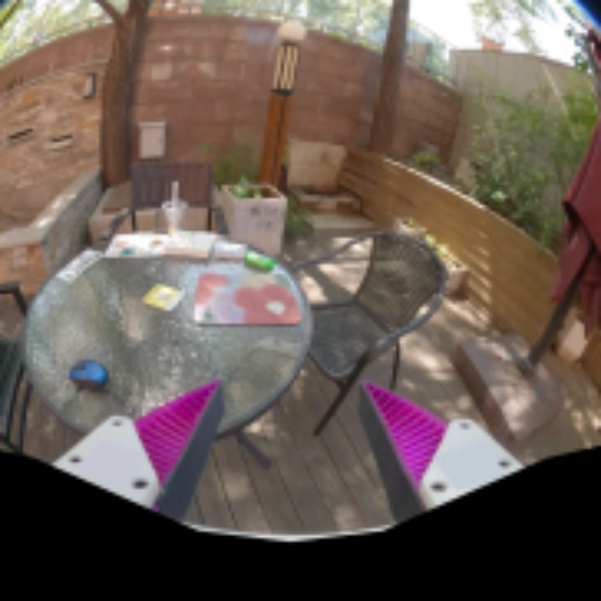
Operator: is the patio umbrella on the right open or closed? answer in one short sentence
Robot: the umbrella is closed.
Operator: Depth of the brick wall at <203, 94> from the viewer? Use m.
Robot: The depth is 2.67 metres.
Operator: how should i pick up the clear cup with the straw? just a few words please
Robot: gently by its sides, keeping it upright
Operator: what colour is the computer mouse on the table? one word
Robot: blue
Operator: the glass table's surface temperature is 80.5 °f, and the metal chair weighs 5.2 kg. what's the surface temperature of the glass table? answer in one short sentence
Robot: the glass table's surface is at 80.5 °f.
